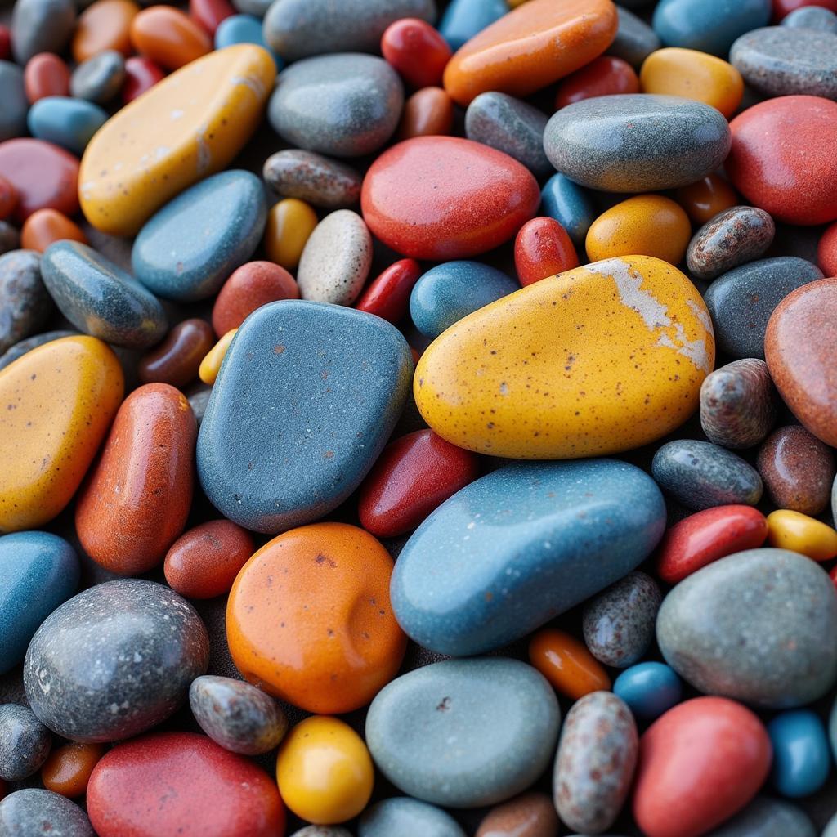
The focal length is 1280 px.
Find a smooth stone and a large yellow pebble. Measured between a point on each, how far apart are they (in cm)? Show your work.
Smooth stone: pixel (521, 550), depth ≈ 20.3 cm
Large yellow pebble: pixel (571, 364), depth ≈ 21.9 cm
Difference in the image plane ≈ 3.2 cm
Depth difference = 21.9 − 20.3 = 1.6 cm
Straight-line distance = √(difference in the image plane² + depth difference²) = √(3.2² + 1.6²) = 3.6 cm
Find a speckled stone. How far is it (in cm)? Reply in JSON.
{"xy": [476, 722], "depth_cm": 20.3}
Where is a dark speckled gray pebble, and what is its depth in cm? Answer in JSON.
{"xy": [637, 142], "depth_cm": 22.3}
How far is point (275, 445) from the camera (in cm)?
22.4
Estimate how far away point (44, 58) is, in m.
0.29
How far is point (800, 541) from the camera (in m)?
0.20
